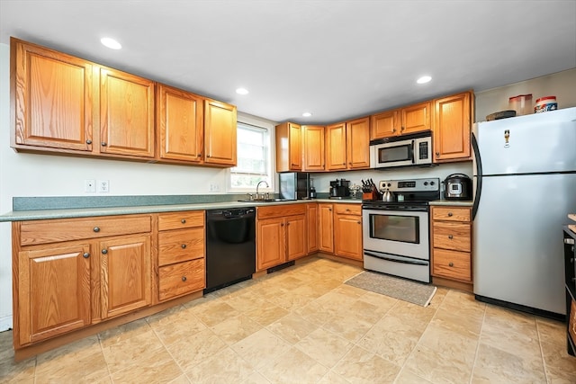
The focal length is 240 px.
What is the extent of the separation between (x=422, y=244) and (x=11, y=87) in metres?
3.89

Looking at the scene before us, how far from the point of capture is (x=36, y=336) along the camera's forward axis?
5.04ft

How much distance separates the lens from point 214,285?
2.47 meters

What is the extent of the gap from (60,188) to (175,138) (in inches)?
41.3

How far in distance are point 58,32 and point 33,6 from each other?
0.80 feet

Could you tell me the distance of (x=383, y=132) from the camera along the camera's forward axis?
3.33 metres

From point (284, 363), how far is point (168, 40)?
2442 mm

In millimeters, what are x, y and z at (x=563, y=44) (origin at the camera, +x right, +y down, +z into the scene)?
(2249, -1203, 1916)

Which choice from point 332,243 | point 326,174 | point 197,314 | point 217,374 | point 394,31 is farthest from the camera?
point 326,174

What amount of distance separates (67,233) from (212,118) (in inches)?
68.6

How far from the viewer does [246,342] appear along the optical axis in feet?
5.54

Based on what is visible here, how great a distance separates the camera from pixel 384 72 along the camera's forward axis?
2.34 metres

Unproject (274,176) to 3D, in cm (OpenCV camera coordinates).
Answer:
(-23, -26, 394)

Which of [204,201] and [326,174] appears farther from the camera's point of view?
[326,174]

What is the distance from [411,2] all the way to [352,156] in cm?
231

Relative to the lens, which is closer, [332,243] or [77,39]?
[77,39]

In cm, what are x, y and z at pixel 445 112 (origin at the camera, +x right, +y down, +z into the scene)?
(190, -95, 283)

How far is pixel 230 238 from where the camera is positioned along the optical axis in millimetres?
2604

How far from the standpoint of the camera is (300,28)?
66.2 inches

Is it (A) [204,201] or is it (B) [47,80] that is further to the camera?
(A) [204,201]

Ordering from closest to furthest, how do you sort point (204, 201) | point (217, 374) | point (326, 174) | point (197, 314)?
1. point (217, 374)
2. point (197, 314)
3. point (204, 201)
4. point (326, 174)

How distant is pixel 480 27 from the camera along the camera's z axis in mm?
1694

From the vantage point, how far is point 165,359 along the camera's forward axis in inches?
59.8
